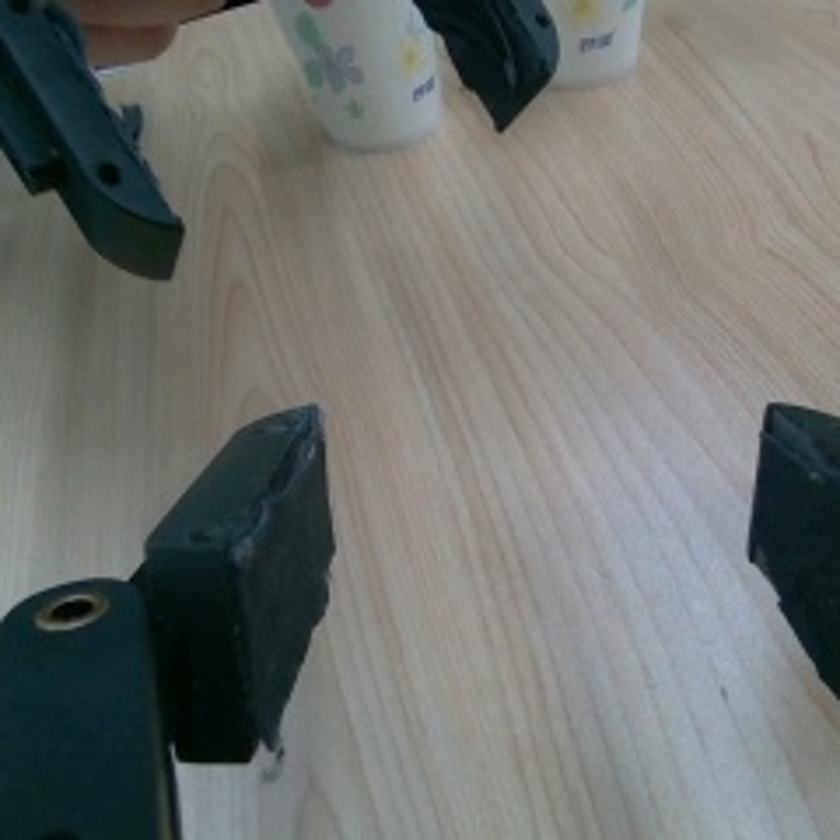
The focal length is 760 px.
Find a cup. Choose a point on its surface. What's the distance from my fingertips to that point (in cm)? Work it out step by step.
Where the fingertips would meet: at (541, 464), depth ≈ 11.2 cm
Cup: at (362, 43), depth ≈ 29.1 cm
Ahead = object depth - fingertip depth = 29.1 - 11.2 = 17.9 cm
Right of the fingertips ≈ -5.5 cm
Down from the fingertips ≈ -15.1 cm
Total distance = √(ahead² + right² + down²) = √(17.9² + (-5.5)² + (-15.1)²) = 24.1 cm
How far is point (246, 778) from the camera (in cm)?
17.3
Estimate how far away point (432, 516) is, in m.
0.210
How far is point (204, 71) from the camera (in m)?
0.407
